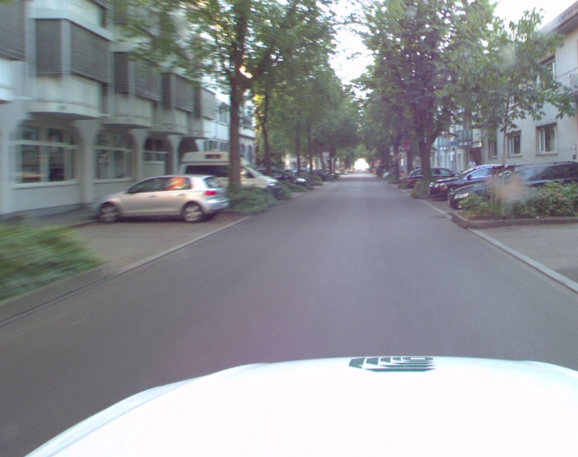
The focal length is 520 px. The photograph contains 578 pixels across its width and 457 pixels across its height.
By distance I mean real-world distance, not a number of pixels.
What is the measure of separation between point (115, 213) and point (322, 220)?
20.9 feet

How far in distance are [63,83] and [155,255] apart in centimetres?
931

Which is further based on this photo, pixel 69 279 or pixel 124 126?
pixel 124 126

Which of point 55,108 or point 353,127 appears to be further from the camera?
point 353,127

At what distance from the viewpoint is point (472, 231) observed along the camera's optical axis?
1192 cm

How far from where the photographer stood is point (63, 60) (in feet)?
56.7

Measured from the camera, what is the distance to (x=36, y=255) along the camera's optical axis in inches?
295

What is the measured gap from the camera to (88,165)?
2167 centimetres

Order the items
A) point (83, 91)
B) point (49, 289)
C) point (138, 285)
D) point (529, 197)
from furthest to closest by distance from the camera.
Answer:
point (83, 91) → point (529, 197) → point (138, 285) → point (49, 289)

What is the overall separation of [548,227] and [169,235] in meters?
9.36

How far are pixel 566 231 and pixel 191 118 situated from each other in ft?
80.9

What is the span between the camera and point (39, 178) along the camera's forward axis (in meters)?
19.2

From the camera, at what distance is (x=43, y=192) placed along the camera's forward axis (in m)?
19.5

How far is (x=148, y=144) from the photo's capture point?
91.0 feet

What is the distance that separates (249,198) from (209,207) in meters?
3.24

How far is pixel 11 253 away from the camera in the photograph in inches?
280

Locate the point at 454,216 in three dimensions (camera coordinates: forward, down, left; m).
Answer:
(14.39, -0.35, -4.84)

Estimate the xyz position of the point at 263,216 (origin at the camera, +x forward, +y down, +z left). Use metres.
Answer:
(18.67, -0.49, 0.71)

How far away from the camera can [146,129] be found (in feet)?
81.6

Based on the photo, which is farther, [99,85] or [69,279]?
[99,85]

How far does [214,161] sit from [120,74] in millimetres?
5593

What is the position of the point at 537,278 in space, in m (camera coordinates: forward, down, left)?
(6.79, 0.69, -3.46)

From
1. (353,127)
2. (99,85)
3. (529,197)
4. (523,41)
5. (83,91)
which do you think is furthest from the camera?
(353,127)
